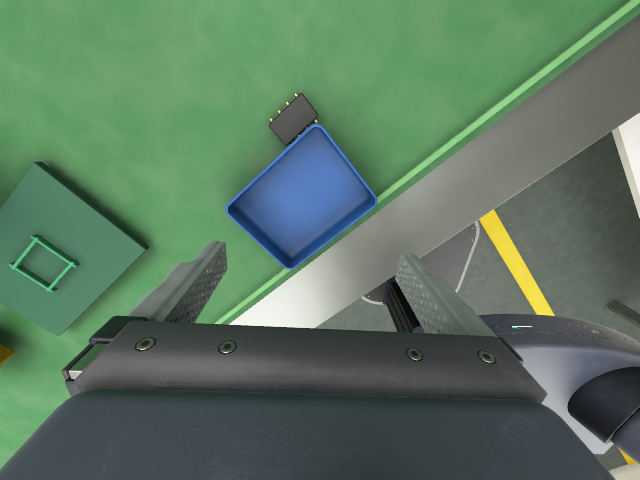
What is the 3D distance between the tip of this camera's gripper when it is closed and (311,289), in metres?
0.218

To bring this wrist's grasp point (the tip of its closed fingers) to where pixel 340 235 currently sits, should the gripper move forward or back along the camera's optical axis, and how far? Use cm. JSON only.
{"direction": "forward", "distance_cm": 16.5}

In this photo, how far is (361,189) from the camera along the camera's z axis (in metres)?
0.300

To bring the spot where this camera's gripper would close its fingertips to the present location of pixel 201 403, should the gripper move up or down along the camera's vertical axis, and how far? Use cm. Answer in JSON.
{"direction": "down", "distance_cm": 2.0}

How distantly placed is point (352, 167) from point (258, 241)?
0.136m

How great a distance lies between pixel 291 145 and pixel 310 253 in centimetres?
12.5

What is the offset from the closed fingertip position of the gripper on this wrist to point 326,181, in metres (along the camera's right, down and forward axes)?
(0.012, -0.082, 0.131)

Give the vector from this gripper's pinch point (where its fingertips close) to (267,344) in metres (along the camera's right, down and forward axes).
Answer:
(-0.010, 0.015, -0.095)

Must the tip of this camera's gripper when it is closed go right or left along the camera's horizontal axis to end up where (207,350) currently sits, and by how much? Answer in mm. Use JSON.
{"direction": "left", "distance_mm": 25}

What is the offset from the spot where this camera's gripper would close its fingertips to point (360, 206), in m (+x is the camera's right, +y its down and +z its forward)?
(0.053, -0.054, 0.141)

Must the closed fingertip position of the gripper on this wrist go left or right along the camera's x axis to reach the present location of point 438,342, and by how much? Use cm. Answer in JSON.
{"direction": "right", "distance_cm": 3.9}

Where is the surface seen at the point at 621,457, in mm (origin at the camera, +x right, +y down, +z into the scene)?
(2612, 1884, 2173)

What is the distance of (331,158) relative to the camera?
0.284 m

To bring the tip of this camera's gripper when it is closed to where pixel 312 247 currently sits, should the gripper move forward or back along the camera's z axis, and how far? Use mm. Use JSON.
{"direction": "forward", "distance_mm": 152}

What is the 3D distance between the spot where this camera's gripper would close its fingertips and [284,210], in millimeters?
158

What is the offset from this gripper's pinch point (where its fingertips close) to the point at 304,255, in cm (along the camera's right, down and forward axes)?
(-1.5, 0.6, 15.1)

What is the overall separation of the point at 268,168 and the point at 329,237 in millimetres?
105

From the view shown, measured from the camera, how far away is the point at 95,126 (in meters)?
0.270

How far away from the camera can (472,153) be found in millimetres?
297

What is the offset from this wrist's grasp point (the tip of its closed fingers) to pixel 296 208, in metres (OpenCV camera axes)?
(-0.025, -0.052, 0.144)
